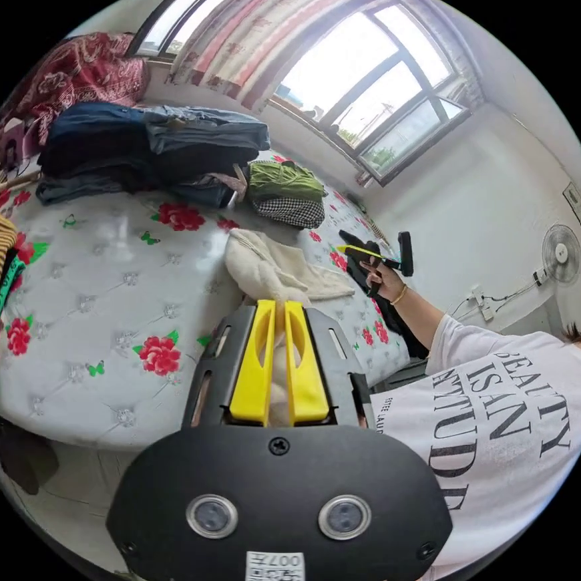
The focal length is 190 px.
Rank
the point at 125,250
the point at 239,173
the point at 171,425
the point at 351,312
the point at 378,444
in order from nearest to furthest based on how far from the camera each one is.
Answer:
1. the point at 378,444
2. the point at 171,425
3. the point at 125,250
4. the point at 239,173
5. the point at 351,312

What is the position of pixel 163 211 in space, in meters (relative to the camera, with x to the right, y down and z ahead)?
(-0.395, -0.255, 0.484)

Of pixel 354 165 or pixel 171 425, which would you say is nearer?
pixel 171 425

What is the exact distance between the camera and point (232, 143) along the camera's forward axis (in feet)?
1.477

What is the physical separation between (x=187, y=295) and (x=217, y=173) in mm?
399

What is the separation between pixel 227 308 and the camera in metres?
0.463

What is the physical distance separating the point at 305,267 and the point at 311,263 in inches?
4.14

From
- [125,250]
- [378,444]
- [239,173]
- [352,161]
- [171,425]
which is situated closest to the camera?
[378,444]

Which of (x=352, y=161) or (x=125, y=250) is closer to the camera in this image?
(x=125, y=250)

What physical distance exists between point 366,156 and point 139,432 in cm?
289.4

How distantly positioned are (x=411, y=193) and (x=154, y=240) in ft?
8.182

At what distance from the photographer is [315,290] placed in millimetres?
716

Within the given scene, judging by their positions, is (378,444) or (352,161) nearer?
(378,444)

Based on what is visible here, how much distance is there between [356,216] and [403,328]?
130.6 centimetres

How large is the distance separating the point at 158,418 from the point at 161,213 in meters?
0.553

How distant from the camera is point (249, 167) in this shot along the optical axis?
0.653 meters

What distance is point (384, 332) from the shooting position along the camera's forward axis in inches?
37.36

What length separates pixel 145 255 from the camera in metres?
0.388

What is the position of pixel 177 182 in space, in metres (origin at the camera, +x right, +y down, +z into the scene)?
(-0.344, -0.340, 0.466)

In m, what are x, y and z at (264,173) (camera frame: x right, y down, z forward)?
(-0.096, -0.452, 0.647)

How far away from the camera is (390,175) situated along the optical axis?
5.418 ft

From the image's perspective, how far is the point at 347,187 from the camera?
2.114m

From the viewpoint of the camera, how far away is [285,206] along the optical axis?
682 millimetres
